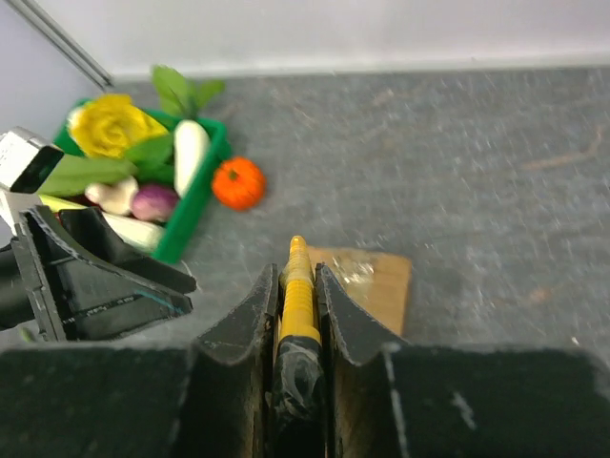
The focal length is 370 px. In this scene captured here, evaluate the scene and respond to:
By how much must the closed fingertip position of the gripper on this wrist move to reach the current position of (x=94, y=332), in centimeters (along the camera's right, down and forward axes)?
(-13.9, 5.1, 10.0)

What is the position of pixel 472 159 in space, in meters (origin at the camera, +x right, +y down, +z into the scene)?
(0.231, -0.095, 0.506)

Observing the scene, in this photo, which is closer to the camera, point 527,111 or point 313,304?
point 313,304

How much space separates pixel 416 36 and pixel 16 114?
0.752m

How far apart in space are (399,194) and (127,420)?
0.514m

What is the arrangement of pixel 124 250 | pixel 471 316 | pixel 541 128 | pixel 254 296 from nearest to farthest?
pixel 254 296
pixel 124 250
pixel 471 316
pixel 541 128

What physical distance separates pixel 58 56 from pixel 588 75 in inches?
37.74

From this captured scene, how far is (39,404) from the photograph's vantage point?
3.1 centimetres

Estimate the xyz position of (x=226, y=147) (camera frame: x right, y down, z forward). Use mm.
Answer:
(-126, -135, 611)

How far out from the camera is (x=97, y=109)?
0.607 m

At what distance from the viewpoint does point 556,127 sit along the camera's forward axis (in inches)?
19.22

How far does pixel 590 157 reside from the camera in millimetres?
461

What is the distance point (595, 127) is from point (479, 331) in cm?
30.6

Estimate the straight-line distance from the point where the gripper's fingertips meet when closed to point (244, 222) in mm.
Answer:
438

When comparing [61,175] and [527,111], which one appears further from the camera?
[61,175]

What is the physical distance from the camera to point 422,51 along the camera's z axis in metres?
0.591

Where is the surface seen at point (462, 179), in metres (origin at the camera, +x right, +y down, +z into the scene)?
(0.214, -0.067, 0.499)

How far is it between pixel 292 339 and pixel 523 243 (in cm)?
44.7

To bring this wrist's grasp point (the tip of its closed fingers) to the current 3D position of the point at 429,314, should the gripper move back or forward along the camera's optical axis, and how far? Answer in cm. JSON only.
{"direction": "forward", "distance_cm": 29.9}

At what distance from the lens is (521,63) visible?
1.772ft

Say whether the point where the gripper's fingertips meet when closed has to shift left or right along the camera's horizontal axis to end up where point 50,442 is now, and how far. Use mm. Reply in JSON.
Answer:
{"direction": "left", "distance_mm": 18}

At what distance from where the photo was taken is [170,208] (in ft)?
1.874

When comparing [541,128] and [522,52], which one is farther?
[522,52]

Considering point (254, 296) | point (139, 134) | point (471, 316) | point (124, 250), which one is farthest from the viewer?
point (139, 134)

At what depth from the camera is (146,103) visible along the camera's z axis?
2.530ft

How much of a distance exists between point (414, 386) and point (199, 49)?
0.797m

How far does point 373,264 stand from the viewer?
0.353 m
